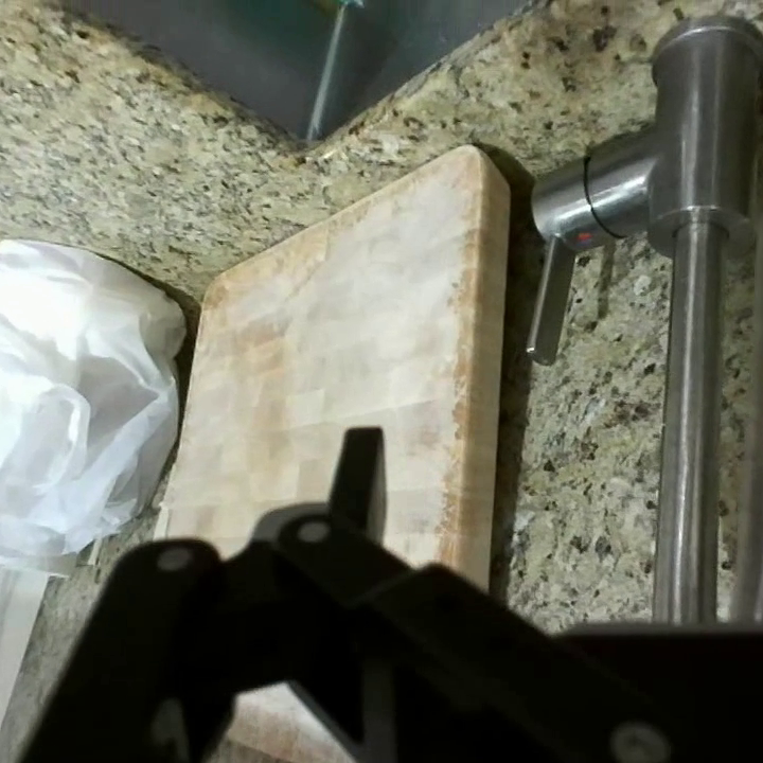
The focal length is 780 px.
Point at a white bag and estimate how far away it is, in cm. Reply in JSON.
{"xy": [51, 335], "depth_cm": 71.7}
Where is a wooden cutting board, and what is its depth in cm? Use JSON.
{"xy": [352, 319], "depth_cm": 53.5}
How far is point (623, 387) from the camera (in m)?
0.427
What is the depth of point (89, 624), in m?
0.094
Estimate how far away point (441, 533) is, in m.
0.418
